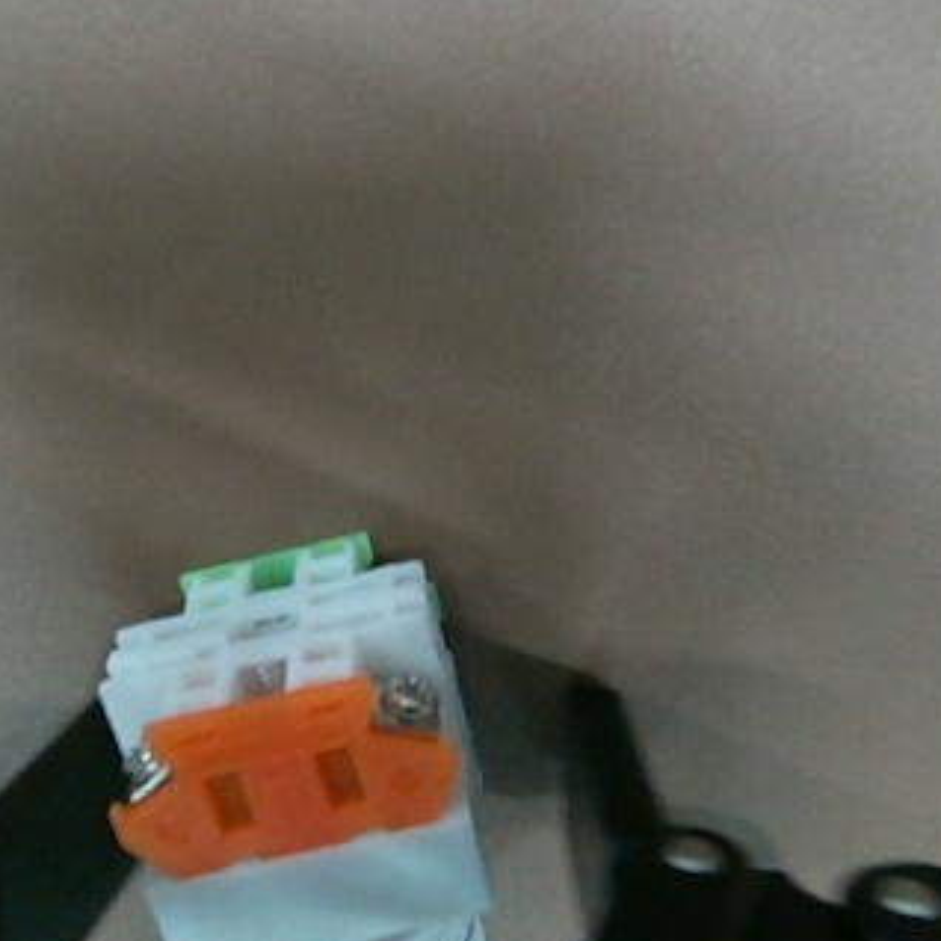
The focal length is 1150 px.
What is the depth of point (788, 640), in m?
0.153
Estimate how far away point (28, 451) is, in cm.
13.7
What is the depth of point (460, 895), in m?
0.133
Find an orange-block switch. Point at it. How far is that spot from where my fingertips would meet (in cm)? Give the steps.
Where the fingertips would meet: pixel (351, 745), depth ≈ 16.4 cm
Orange-block switch: pixel (279, 773), depth ≈ 12.5 cm
Forward = object depth − fingertip depth = 12.5 − 16.4 = -3.9 cm
Right of the fingertips ≈ -0.5 cm
Down from the fingertips ≈ -1.2 cm
Distance = √(forward² + right² + down²) = √((-3.9)² + (-0.5)² + (-1.2)²) = 4.1 cm
